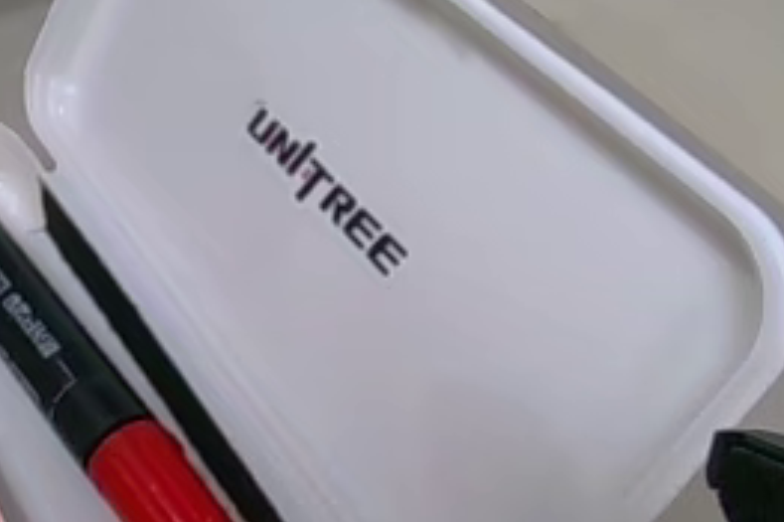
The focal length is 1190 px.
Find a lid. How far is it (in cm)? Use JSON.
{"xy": [463, 302], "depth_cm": 19.6}
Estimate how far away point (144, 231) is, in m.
0.26
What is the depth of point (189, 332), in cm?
24.5
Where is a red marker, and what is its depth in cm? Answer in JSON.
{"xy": [126, 451], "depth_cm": 22.4}
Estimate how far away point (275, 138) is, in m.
0.23
